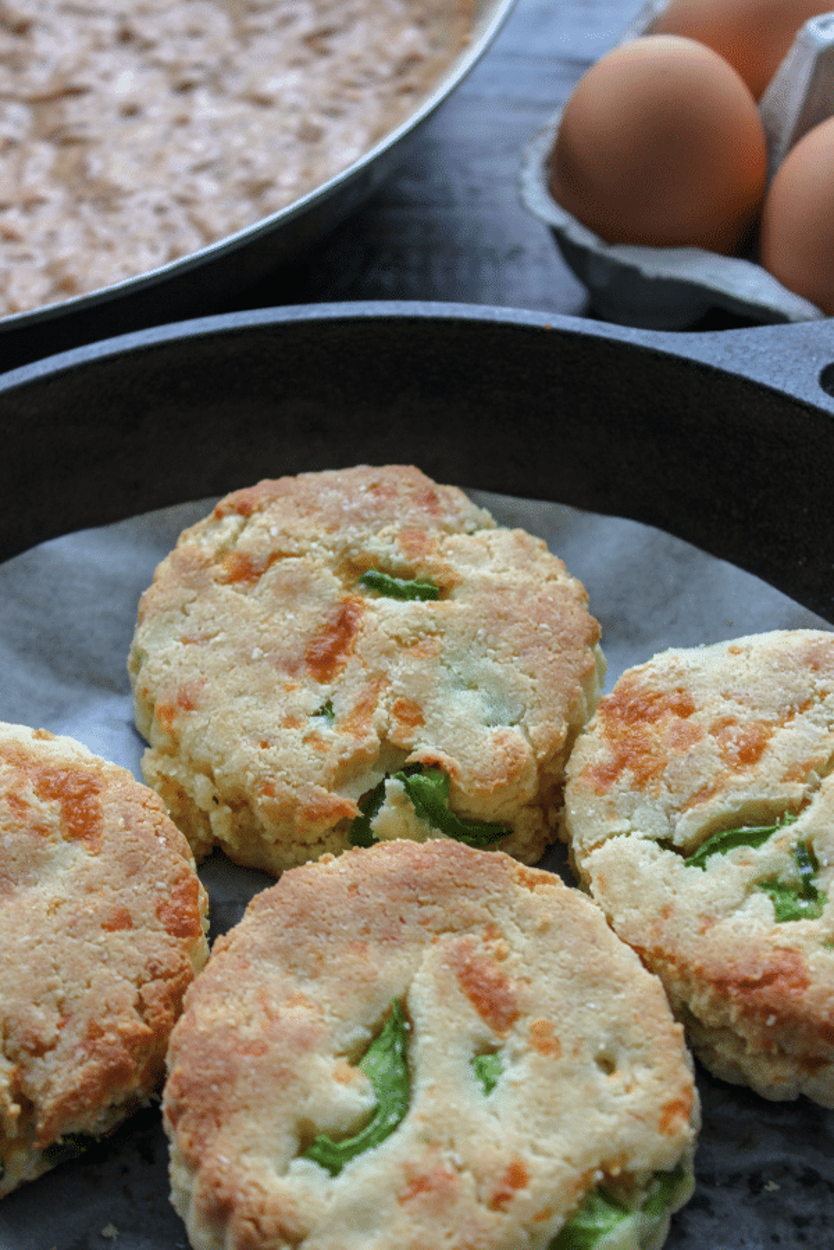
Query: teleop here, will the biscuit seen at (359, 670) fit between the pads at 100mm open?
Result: yes
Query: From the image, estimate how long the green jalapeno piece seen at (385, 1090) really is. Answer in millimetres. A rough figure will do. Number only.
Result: 24
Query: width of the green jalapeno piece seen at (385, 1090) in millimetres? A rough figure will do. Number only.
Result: 8
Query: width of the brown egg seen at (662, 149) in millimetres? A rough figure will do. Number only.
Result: 44
